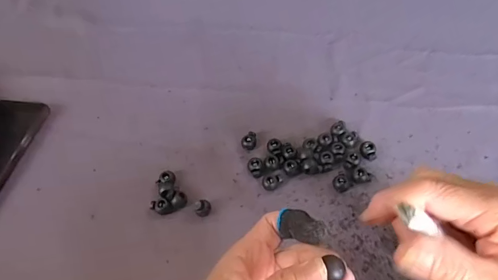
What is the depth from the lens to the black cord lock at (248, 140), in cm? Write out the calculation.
Opposite edges: (249, 131), (249, 150)
Physical span across the view ≈ 2.0 cm
Apparent span = 150 - 131 = 19 px
Focal length ≈ 380 px
Depth = focal length * physical span / apparent span = 380 * 2.0 / 19 = 40.0 cm
